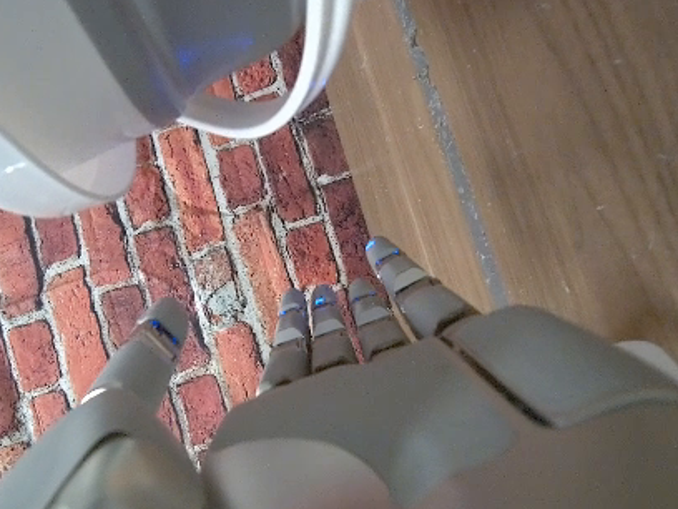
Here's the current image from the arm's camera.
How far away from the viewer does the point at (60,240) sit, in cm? 47.0
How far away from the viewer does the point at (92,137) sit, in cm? 8.9
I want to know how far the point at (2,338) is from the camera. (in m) 0.437
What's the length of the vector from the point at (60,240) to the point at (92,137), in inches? 19.9
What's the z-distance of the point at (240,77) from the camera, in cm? 54.7
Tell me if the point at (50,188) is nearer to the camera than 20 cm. Yes
